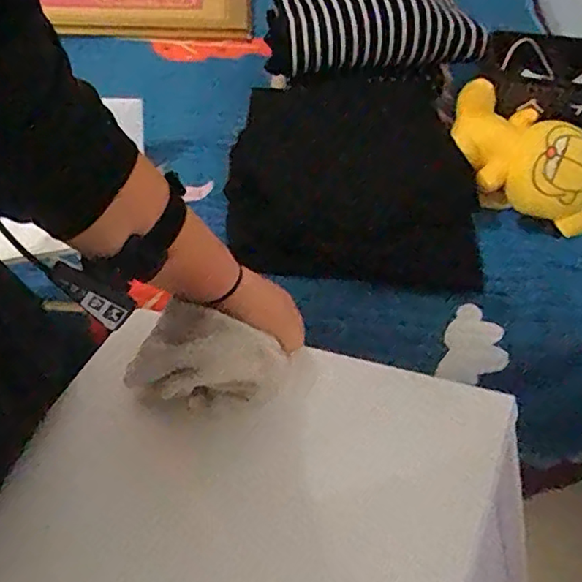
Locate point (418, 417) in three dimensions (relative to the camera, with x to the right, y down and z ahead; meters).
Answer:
(0.095, 0.095, 0.455)

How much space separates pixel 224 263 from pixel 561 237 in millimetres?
467

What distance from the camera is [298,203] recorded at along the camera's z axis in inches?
34.79

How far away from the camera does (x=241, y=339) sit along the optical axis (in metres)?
0.453

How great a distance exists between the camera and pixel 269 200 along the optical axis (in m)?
0.906

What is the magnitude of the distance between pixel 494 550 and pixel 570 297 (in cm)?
32.0

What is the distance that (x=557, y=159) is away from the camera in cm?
70.7

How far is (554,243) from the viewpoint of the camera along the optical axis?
0.729 metres

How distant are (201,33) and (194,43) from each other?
1.36 inches

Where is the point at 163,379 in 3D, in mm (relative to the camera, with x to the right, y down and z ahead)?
(-105, 73, 477)

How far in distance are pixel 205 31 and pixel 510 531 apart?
2.813ft

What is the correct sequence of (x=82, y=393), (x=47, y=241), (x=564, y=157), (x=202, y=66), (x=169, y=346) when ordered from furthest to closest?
1. (x=202, y=66)
2. (x=564, y=157)
3. (x=82, y=393)
4. (x=169, y=346)
5. (x=47, y=241)

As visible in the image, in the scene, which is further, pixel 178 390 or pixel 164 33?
pixel 164 33

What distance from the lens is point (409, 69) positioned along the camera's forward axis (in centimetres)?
76.9

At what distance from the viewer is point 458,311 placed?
0.696 metres

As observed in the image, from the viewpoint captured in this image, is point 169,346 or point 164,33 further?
point 164,33

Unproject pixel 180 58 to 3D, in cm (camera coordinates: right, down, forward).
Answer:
(-18.4, -38.6, 93.3)

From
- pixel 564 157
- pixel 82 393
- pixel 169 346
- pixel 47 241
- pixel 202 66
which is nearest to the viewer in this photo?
pixel 47 241

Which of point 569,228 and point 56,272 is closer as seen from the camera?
point 56,272

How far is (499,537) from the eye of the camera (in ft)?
1.751

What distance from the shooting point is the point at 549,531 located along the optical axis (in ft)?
3.399

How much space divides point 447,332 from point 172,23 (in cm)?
71.9

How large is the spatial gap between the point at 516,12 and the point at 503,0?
5.4 centimetres
